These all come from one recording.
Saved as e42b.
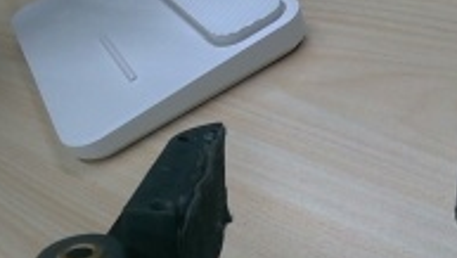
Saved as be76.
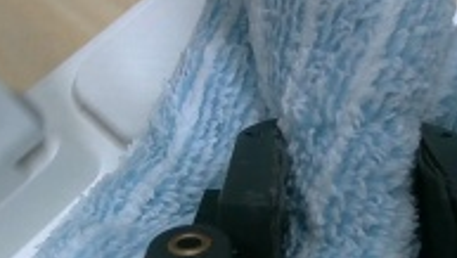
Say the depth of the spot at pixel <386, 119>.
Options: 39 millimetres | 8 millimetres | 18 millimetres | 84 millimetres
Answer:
84 millimetres
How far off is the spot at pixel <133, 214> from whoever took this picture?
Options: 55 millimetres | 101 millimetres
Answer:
101 millimetres
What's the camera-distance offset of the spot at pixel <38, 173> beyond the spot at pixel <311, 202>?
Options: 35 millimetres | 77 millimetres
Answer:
77 millimetres
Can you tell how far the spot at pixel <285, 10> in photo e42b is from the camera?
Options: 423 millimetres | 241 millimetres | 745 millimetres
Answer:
241 millimetres
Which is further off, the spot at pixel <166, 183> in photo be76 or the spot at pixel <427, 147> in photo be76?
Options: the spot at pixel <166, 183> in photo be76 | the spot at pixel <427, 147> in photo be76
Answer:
the spot at pixel <166, 183> in photo be76
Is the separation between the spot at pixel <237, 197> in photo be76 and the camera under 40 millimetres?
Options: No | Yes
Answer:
No
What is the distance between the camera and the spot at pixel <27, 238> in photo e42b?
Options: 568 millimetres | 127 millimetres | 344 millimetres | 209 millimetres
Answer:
209 millimetres
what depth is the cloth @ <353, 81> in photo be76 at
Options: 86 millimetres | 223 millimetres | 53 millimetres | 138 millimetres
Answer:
86 millimetres
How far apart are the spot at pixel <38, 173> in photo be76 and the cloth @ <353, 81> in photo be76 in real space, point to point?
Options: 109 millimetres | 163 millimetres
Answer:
109 millimetres
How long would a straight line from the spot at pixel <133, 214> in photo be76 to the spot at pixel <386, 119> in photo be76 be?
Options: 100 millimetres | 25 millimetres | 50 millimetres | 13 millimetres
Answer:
50 millimetres
